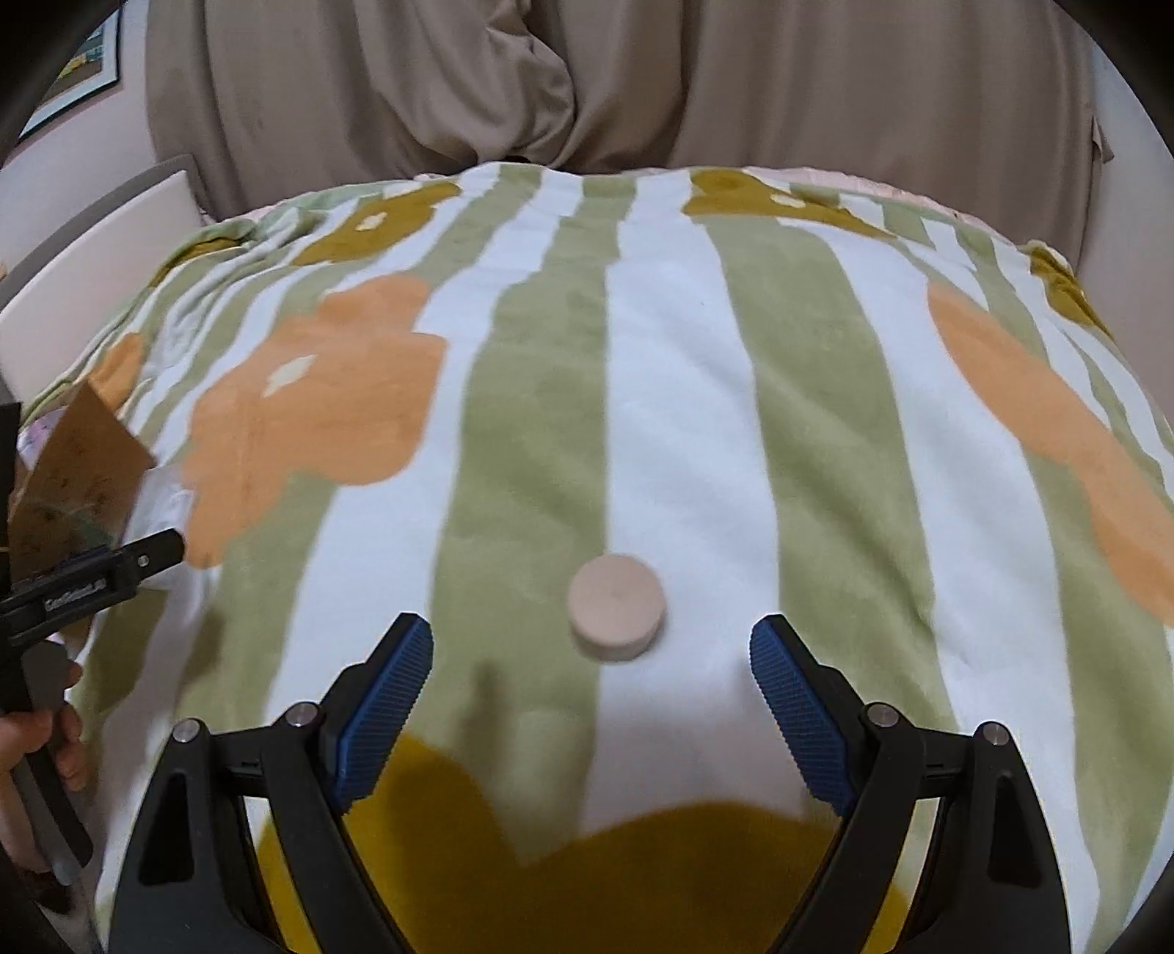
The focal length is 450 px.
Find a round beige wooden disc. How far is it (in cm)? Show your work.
Pixel: (617, 607)
Edges: (566, 607), (666, 607)
Size in pixels = 666 - 566 = 100 px
Real size ≈ 3.3 cm
Distance = focal length * real size / size in pixels = 450 * 3.3 / 100 = 14.8 cm
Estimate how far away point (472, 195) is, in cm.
49.6
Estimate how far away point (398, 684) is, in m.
0.090
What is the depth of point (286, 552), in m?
0.185
